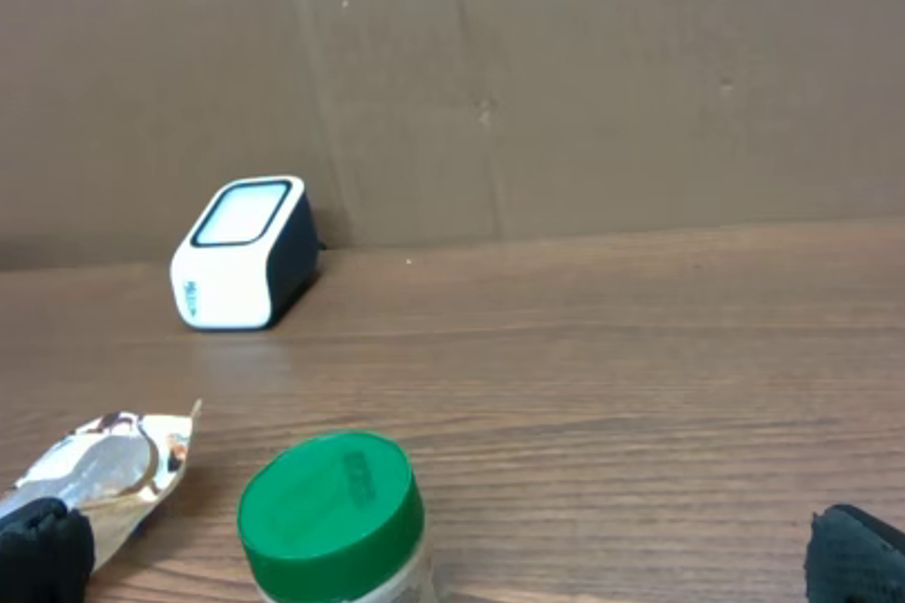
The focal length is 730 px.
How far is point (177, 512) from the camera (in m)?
0.398
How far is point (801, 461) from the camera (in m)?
0.351
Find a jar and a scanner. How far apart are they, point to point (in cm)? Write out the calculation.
Jar: at (340, 543), depth ≈ 24.0 cm
Scanner: at (240, 249), depth ≈ 57.1 cm
Gap in the image plane ≈ 17.4 cm
Depth gap = 57.1 − 24.0 = 33.1 cm
Distance = √(gap in the image plane² + depth gap²) = √(17.4² + 33.1²) = 37.4 cm
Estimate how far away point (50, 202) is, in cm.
78.5
